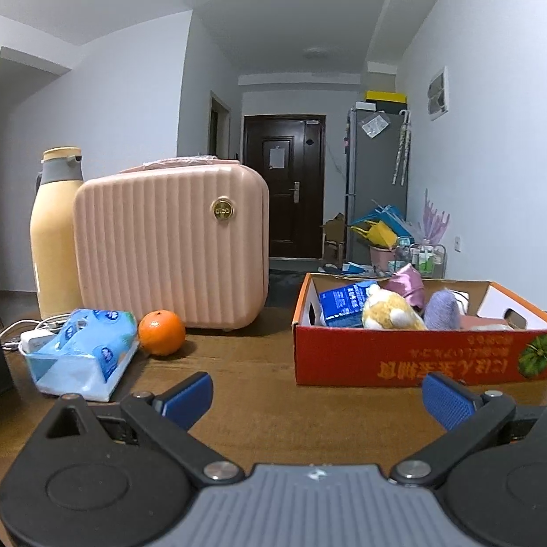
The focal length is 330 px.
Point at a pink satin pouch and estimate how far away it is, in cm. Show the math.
Pixel: (406, 284)
Edge pixels: (394, 273), (424, 296)
Size in pixels = sqrt((424 - 394)**2 + (296 - 273)**2) = 38 px
Actual size ~ 4.9 cm
Distance = focal length * actual size / size in pixels = 330 * 4.9 / 38 = 42.6 cm
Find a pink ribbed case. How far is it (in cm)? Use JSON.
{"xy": [171, 247], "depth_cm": 41.0}
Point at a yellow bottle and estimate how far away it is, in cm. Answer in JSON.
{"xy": [54, 238], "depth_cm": 41.2}
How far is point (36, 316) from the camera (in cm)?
46.4
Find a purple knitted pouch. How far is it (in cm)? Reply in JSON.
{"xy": [444, 310], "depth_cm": 34.6}
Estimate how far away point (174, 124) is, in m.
2.22
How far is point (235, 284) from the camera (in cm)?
43.0
